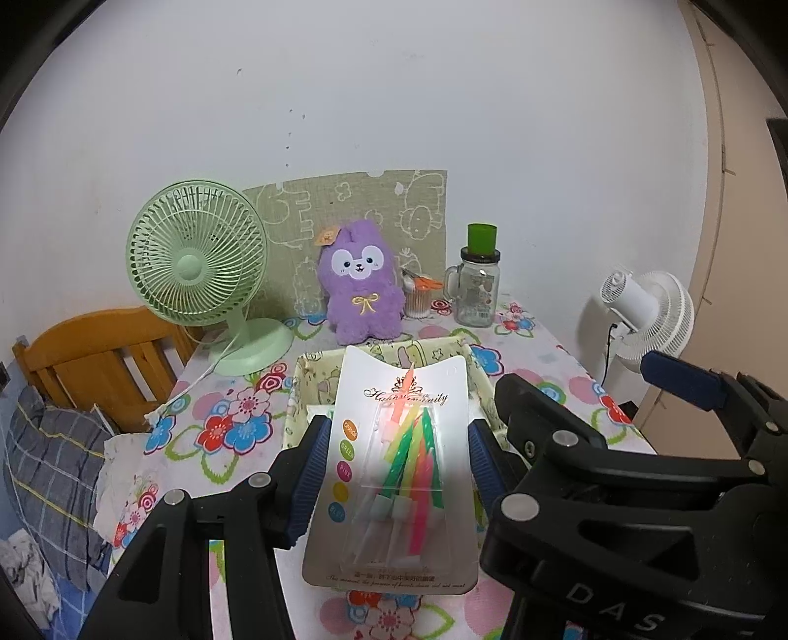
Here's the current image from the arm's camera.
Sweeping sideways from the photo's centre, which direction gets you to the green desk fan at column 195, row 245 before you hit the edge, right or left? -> left
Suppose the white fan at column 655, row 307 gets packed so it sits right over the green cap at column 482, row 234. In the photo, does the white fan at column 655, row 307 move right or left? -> left
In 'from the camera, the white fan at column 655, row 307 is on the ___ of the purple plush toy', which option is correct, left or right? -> right
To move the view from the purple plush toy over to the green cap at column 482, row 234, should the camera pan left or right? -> right
